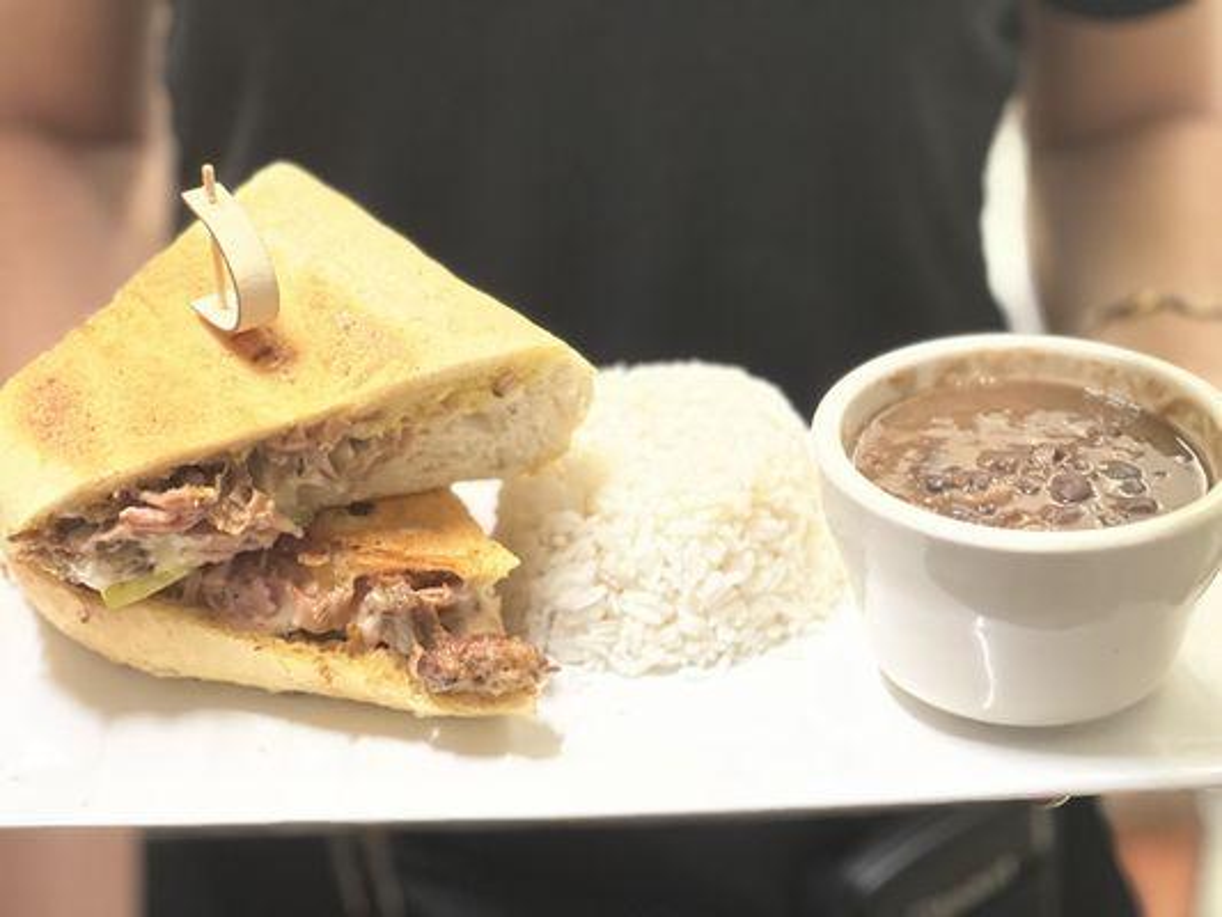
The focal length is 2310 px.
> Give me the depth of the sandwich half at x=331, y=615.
roughly 21.1 inches
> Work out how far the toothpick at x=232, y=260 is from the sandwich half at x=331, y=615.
roughly 3.3 inches
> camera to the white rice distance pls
roughly 22.4 inches
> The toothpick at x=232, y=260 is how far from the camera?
roughly 20.7 inches
